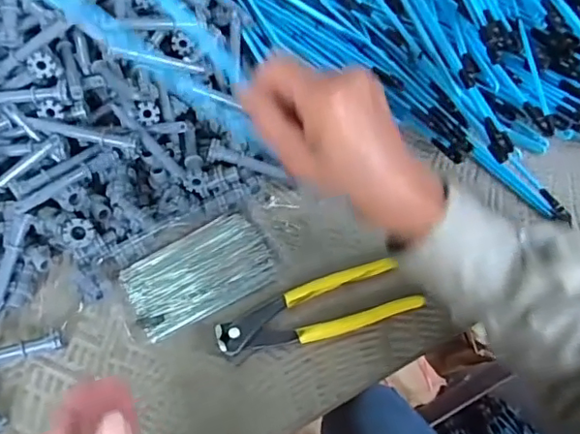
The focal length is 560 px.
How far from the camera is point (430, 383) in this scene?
3.286 feet

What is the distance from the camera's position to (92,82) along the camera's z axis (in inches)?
19.67

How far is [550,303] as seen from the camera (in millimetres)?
335

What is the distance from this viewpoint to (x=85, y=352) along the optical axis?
1.515ft

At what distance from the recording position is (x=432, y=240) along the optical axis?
0.34 m

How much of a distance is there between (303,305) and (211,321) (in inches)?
3.10

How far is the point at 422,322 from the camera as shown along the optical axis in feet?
1.48

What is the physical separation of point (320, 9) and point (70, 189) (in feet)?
0.94

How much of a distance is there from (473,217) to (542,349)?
0.09m

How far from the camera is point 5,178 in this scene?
0.48m

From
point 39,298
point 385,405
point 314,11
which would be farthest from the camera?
point 385,405

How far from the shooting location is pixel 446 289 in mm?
356

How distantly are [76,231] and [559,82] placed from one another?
0.44m

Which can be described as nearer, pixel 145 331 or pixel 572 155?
pixel 145 331

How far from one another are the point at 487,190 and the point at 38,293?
0.41 metres

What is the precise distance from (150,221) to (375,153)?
0.25m

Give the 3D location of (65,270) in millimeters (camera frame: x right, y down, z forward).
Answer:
(-202, 48, 506)

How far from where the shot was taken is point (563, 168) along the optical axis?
51.7 cm

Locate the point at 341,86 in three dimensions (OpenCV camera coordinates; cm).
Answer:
(2.8, -7.2, 31.1)

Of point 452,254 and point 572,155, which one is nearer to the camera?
point 452,254

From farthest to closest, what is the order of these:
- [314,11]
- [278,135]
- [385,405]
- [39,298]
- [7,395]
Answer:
1. [385,405]
2. [314,11]
3. [39,298]
4. [7,395]
5. [278,135]

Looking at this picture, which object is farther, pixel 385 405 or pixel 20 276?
pixel 385 405

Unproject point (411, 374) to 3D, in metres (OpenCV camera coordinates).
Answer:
(0.217, 0.282, 1.008)
